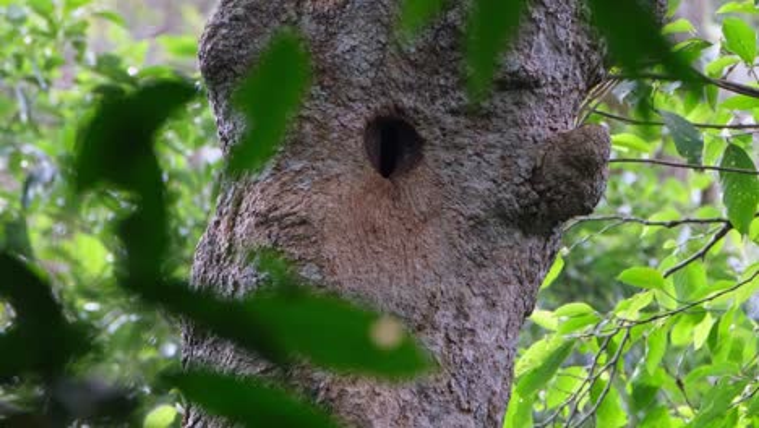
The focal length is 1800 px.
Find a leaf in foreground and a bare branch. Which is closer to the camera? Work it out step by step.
Leaf in foreground: pixel (127, 135), depth ≈ 132.4 cm
Bare branch: pixel (643, 221), depth ≈ 339.5 cm
Compare the depths: 132.4 < 339.5
Answer: leaf in foreground
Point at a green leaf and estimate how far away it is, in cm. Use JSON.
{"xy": [271, 99], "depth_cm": 135.3}
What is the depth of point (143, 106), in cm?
132.7
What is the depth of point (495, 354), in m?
2.34
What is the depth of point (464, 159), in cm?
238.6
